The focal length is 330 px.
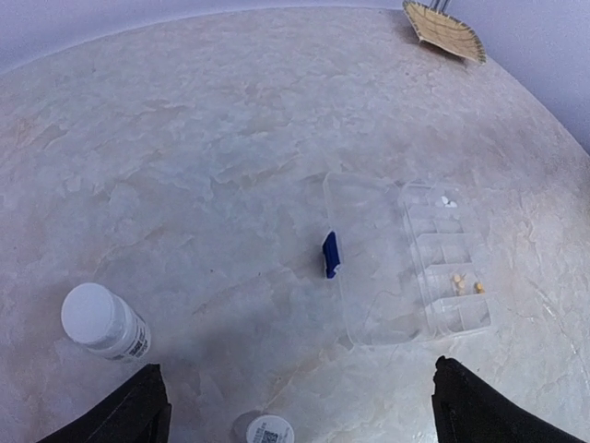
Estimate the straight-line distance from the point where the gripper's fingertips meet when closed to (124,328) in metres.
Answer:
0.092

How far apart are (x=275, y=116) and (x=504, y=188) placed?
26.0 centimetres

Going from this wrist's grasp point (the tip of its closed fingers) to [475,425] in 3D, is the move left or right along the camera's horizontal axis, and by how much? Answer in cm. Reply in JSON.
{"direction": "right", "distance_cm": 4.6}

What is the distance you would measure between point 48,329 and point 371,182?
0.892 feet

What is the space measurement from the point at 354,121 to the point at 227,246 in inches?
7.34

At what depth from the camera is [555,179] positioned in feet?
1.152

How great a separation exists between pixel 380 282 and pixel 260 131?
0.166 metres

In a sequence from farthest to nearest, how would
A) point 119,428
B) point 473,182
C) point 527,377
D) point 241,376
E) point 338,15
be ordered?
point 338,15 > point 473,182 > point 527,377 > point 241,376 > point 119,428

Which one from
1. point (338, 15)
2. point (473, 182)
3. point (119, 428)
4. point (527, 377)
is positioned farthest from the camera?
point (338, 15)

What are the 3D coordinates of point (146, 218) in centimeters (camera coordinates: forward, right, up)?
(21.7, -10.7, 0.3)

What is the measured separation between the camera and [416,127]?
33.2cm

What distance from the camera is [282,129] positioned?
290 millimetres

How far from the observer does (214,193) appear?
0.239 m

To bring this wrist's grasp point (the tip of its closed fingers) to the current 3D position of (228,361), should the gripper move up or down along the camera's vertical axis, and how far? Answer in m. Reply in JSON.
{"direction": "down", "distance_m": 0.031}

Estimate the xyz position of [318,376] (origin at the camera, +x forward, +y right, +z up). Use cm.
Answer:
(18.1, 1.3, -9.2)

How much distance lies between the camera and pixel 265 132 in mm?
284

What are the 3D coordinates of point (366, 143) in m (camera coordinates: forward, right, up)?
(0.300, 0.067, 0.075)

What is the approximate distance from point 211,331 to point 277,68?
0.293 m

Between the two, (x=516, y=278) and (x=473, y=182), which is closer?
(x=516, y=278)

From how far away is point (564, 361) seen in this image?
206 millimetres

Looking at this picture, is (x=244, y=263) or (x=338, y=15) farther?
(x=338, y=15)

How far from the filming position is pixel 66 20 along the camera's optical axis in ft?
1.052

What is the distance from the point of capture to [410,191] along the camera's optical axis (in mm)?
276

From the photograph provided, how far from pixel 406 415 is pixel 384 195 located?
0.173 m

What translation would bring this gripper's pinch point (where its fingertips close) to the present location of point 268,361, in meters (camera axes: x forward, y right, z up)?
(0.087, -0.017, -0.032)

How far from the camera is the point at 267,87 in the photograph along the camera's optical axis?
12.73 inches
